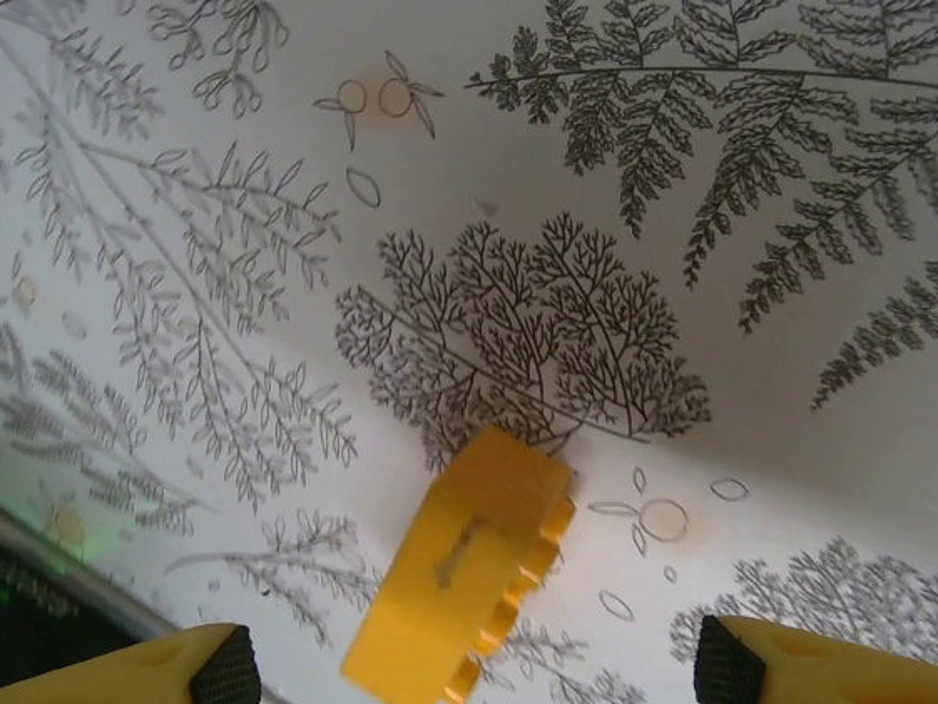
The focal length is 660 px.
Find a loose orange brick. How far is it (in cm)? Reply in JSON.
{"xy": [463, 569], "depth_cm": 10.8}
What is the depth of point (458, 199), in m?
0.123
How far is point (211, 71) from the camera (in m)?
0.133
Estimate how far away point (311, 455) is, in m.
0.151
